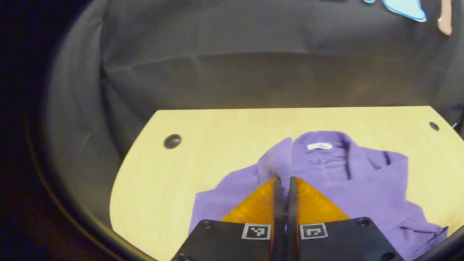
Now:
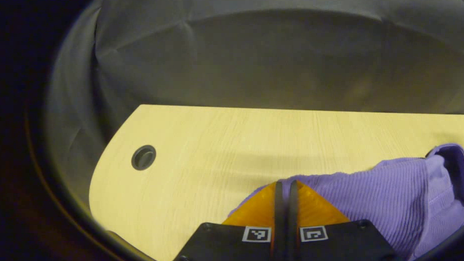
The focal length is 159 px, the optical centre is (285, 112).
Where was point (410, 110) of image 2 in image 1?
[329, 103]
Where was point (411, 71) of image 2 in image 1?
[320, 77]
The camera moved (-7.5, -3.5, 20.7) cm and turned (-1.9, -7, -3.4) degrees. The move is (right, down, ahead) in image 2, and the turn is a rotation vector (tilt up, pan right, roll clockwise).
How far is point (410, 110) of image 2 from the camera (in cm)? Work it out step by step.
Match in image 1: (329, 103)
Lens distortion: too large to triangulate
Estimated depth ≈ 28.0 cm
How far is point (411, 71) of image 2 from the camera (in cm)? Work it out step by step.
Match in image 1: (320, 77)
Lens distortion: too large to triangulate
Estimated depth ≈ 22.0 cm
